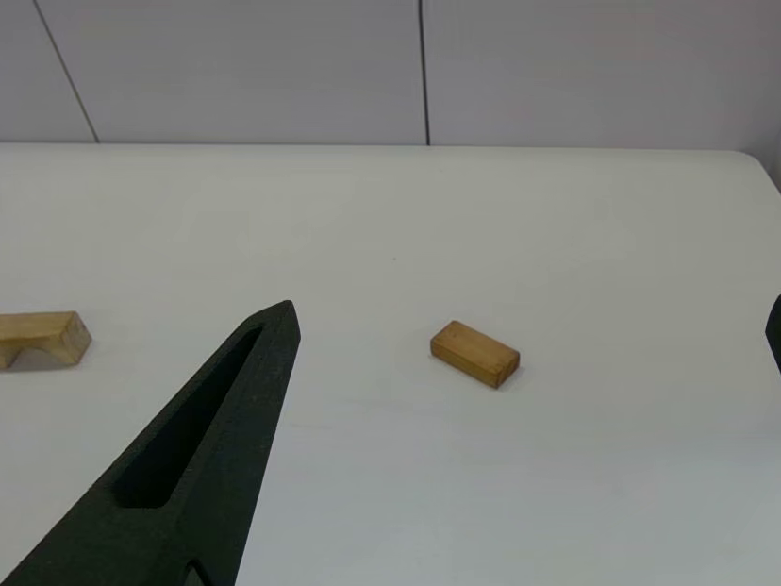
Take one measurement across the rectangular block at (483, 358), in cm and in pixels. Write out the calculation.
Actual size ≈ 5.8 cm
Opposite edges: (437, 335), (513, 373)
Apparent size = √((513 − 437)² + (373 − 335)²) = 85 px
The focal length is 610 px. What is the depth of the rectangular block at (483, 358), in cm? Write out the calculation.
Distance from the camera = focal length × actual size / apparent size = 610 × 5.8 / 85 = 41.6 cm
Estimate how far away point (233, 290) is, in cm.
47.9
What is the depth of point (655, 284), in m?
0.477
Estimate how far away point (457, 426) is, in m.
0.369
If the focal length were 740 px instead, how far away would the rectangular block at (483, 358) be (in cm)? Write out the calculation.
Distance from the camera = focal length × actual size / apparent size = 740 × 5.8 / 85 = 50.5 cm
